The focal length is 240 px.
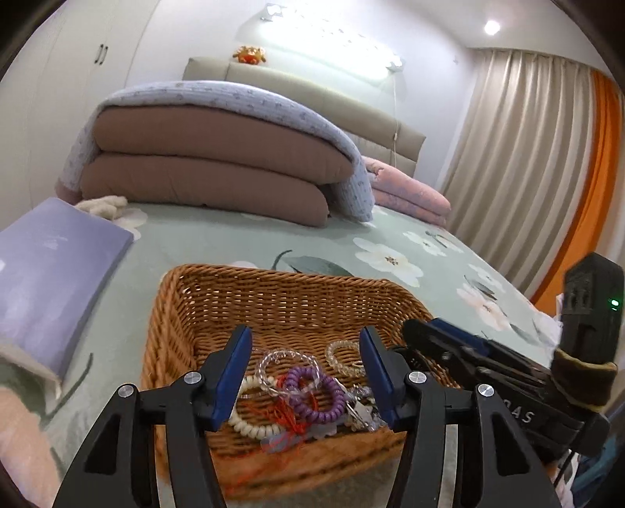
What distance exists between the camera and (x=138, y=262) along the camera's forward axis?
0.273 meters

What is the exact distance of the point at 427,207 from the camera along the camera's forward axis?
1.296 m

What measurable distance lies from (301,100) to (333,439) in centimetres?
168.1

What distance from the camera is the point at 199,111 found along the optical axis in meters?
0.381

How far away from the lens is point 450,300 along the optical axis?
0.483 m

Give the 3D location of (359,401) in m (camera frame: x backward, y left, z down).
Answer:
(-0.184, -0.046, 0.117)

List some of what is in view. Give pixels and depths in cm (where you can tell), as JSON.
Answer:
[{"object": "purple coil band", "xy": [315, 395]}, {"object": "clear bead bracelet", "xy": [279, 362]}, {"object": "cream bead bracelet", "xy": [254, 424]}, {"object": "flowered bed", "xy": [242, 242], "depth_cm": 41.4}, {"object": "tangled red thread", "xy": [287, 418]}, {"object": "wicker basket", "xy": [281, 301], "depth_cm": 24.7}]

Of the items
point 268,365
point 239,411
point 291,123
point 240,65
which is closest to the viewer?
point 239,411

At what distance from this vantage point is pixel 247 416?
15.1 cm

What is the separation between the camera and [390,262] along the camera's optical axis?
0.549m

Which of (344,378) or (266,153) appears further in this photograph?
(266,153)

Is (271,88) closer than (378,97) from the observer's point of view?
Yes

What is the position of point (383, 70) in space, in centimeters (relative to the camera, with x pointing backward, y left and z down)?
(-140.8, -61.5, -161.4)

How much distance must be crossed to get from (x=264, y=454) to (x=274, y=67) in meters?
1.925

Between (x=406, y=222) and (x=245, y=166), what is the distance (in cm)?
87.1

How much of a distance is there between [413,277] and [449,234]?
1049 millimetres

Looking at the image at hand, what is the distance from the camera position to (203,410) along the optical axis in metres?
0.063

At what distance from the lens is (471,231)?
168.4 cm
